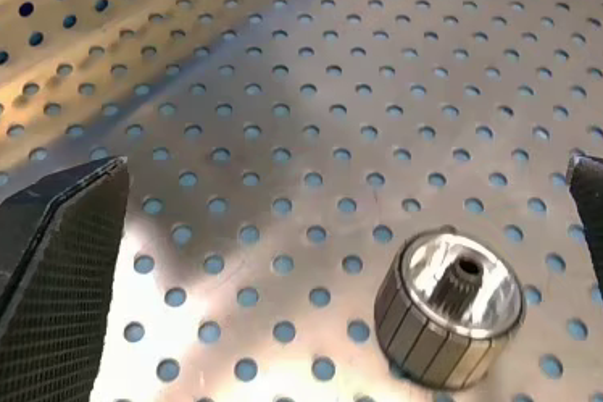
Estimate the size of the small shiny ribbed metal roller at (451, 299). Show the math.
Real size: about 4.0 cm
Opposite edges: (404, 372), (486, 248)
Size in the image = sqrt((486 - 404)^2 + (372 - 248)^2) = 149 px
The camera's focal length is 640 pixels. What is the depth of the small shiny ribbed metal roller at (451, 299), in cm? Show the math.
Depth = focal length * real size / size in the image = 640 * 4.0 / 149 = 17.2 cm
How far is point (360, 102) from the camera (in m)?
0.240
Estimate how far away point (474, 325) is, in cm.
15.8
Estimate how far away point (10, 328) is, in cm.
6.1
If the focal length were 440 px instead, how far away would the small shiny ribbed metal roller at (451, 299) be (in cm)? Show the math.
Depth = focal length * real size / size in the image = 440 * 4.0 / 149 = 11.8 cm
